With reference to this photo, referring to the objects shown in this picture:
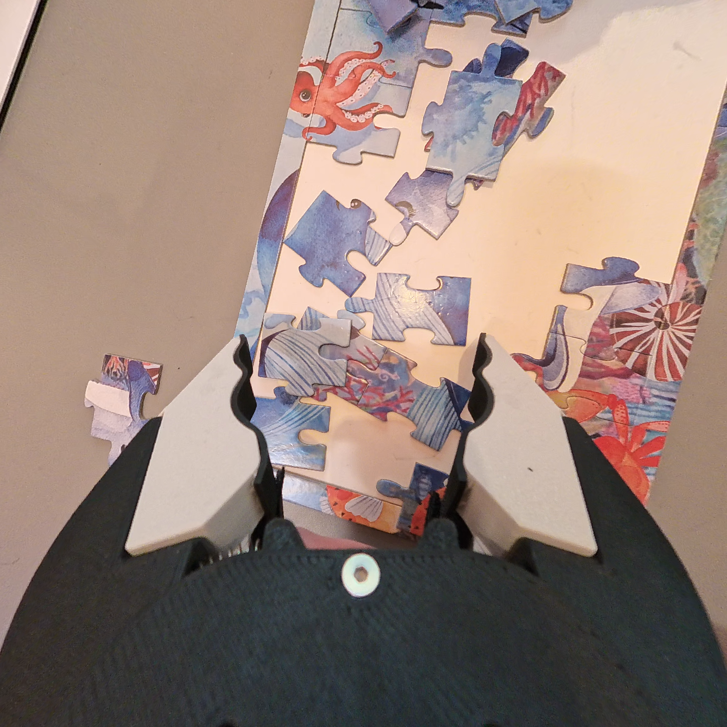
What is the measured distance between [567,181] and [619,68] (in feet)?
0.186

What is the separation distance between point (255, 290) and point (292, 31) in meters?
0.137

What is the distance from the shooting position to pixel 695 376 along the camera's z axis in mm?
142

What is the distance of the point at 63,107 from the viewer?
173mm

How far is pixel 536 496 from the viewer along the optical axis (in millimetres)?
65

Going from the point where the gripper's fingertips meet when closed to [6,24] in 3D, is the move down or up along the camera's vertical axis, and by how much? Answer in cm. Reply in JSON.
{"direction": "up", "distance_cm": 17.5}

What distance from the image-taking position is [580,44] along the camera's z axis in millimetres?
146

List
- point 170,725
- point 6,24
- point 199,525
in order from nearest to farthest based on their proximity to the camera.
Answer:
point 170,725 → point 199,525 → point 6,24

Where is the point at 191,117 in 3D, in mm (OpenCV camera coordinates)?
(-93, -133, 166)

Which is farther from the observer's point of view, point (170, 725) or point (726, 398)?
point (726, 398)

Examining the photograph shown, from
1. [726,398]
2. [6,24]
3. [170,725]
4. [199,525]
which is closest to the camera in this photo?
[170,725]

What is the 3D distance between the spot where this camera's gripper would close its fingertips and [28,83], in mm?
242

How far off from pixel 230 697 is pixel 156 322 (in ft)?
0.575

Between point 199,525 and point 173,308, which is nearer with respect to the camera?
point 199,525

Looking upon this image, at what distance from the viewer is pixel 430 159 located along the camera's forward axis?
15.4cm

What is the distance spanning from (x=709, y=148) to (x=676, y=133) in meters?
0.016

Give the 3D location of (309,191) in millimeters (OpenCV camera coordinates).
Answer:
(-28, -90, 160)

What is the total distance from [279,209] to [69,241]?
0.405 ft

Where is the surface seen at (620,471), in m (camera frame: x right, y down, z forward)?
(0.123, 0.052, 0.145)

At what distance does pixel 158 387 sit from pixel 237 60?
181mm

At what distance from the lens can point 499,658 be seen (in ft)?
0.134

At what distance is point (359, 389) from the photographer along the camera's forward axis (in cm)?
15.8

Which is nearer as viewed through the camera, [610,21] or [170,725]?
[170,725]

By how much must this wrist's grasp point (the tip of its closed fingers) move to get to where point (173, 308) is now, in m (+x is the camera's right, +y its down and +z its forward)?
(-0.104, -0.015, 0.016)

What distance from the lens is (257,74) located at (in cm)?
16.2

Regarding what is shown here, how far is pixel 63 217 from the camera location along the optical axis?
0.173 meters

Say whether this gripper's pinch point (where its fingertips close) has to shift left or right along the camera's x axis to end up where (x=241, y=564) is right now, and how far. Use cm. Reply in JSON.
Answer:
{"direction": "left", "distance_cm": 2.0}
